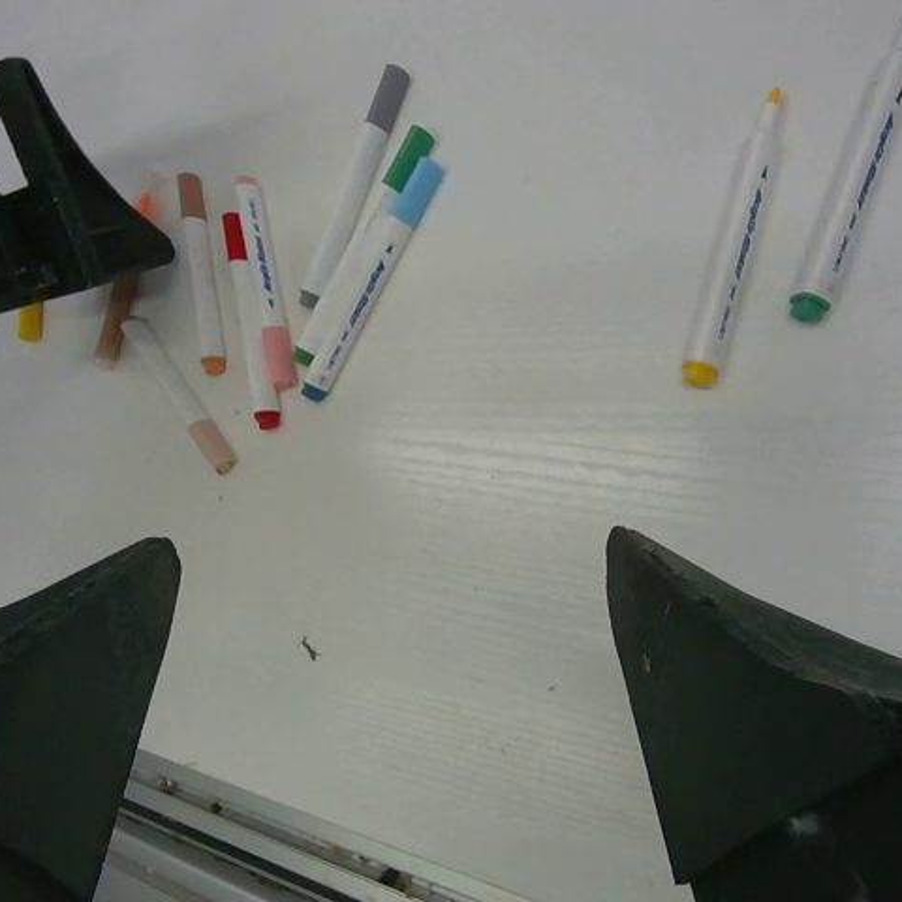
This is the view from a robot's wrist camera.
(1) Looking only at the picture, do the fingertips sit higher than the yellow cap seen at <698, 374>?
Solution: no
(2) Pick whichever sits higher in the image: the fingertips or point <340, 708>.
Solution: the fingertips
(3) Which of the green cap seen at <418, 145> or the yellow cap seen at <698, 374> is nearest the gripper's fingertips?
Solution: the yellow cap
